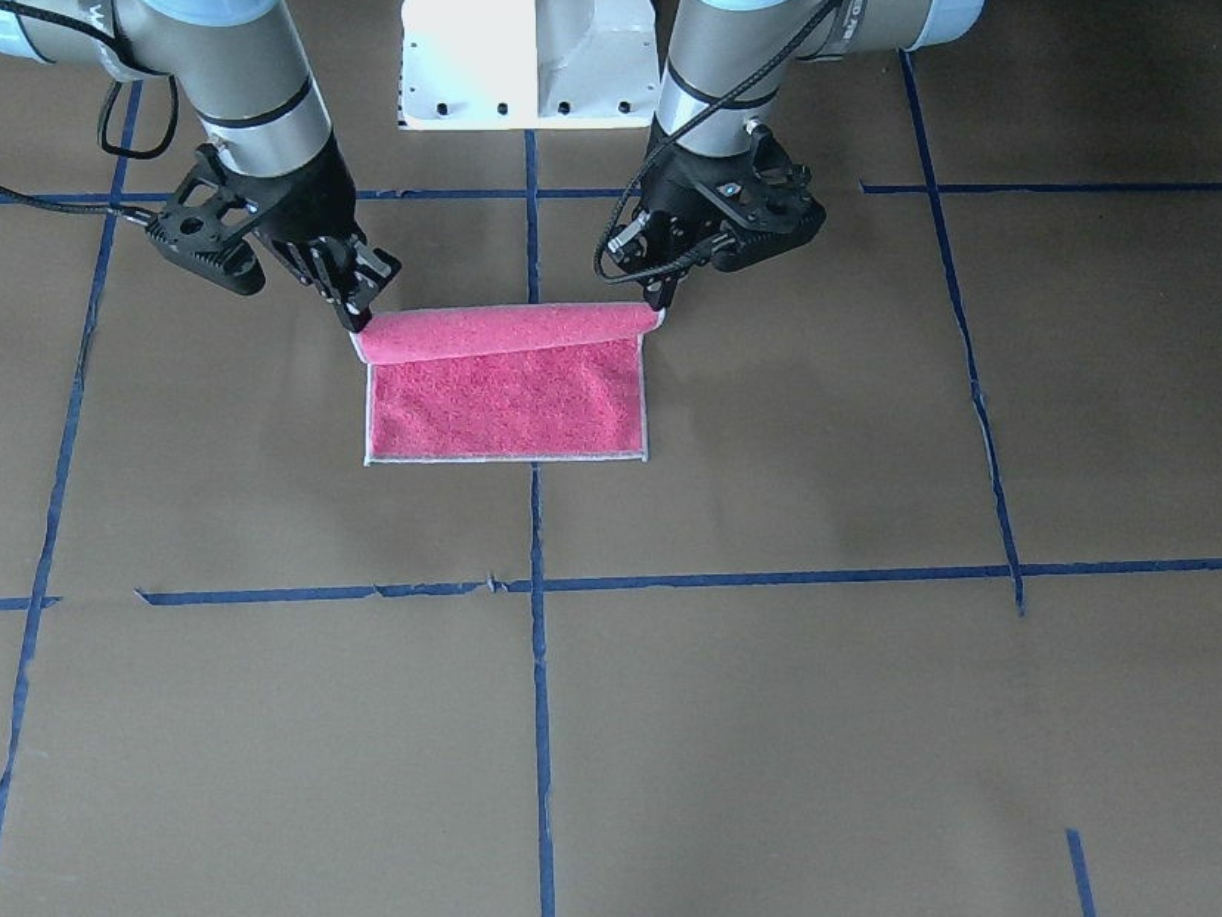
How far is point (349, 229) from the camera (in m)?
0.712
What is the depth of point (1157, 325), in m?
0.967
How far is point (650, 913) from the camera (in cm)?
73.4
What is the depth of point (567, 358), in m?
0.915
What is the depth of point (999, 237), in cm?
100.6
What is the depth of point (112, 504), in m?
0.846
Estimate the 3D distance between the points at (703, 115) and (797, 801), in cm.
50.1
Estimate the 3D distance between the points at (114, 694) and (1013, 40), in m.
1.091
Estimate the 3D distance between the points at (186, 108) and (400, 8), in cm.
24.2
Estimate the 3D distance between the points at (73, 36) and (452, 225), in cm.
42.1
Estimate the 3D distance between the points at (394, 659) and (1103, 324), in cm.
71.7
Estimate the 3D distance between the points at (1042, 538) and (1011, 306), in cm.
23.2
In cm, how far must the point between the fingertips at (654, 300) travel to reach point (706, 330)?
10.5
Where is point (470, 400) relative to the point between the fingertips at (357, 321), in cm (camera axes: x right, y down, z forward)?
8.2, 6.1, 6.7
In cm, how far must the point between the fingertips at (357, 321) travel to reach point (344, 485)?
13.9
